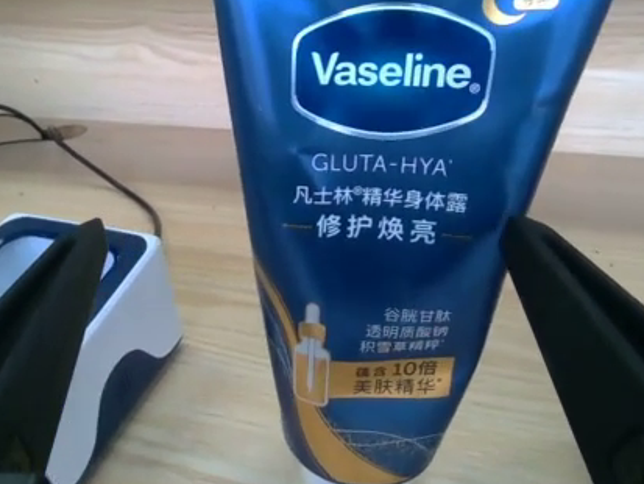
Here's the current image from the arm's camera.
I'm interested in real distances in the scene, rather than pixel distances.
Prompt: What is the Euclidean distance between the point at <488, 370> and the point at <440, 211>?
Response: ~18 cm

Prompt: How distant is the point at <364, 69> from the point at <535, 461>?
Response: ~20 cm

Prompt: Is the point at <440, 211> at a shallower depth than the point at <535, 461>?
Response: yes

